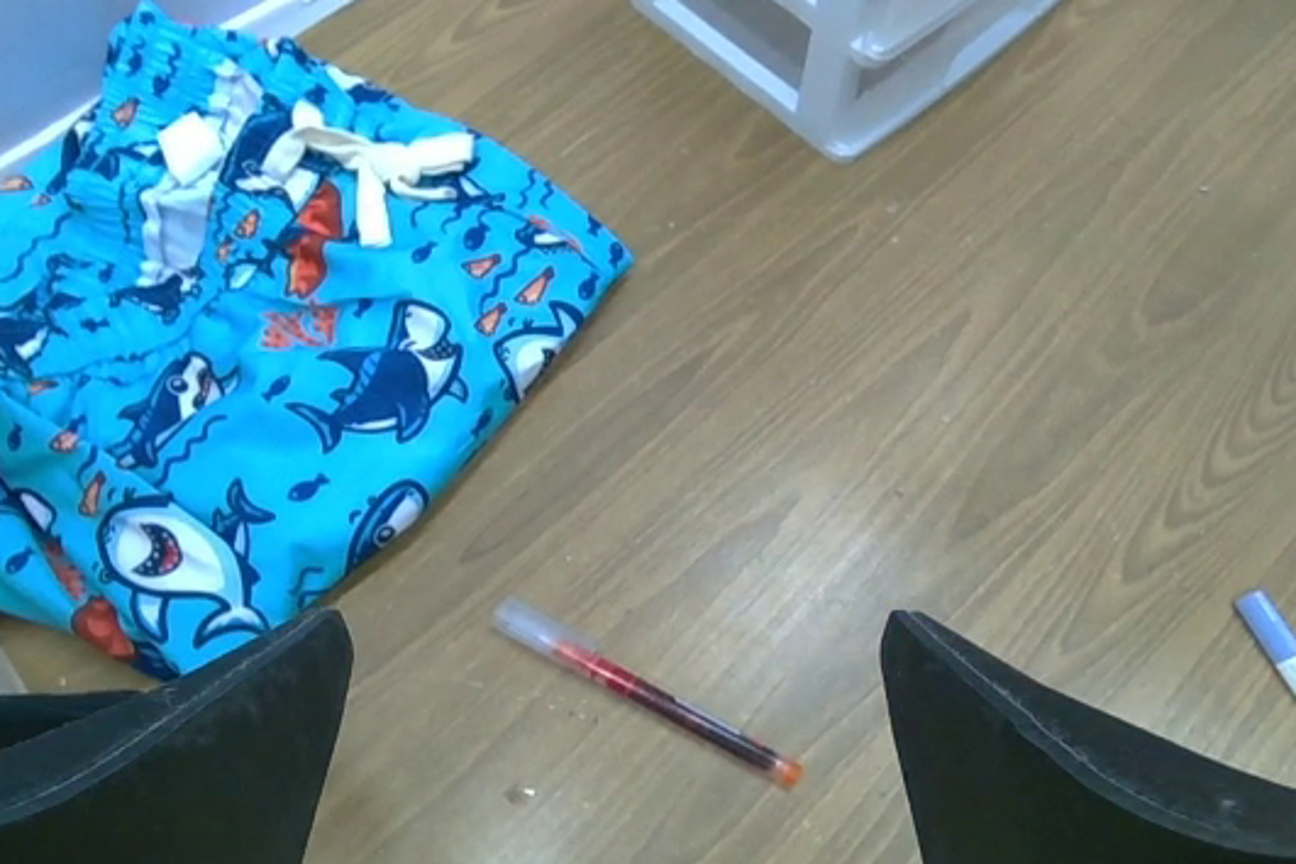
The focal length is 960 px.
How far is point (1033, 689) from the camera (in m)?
0.109
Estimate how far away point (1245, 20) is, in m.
0.545
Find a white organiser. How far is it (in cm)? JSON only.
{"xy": [845, 20], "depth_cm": 43.2}
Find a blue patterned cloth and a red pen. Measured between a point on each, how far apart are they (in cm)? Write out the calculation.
Blue patterned cloth: pixel (211, 350), depth ≈ 42.9 cm
Red pen: pixel (518, 618), depth ≈ 40.5 cm
Gap in the image plane ≈ 18.5 cm
Depth gap = 42.9 - 40.5 = 2.4 cm
Distance = sqrt(gap in the image plane^2 + depth gap^2) = sqrt(18.5^2 + 2.4^2) = 18.7 cm
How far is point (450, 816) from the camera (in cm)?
38.2
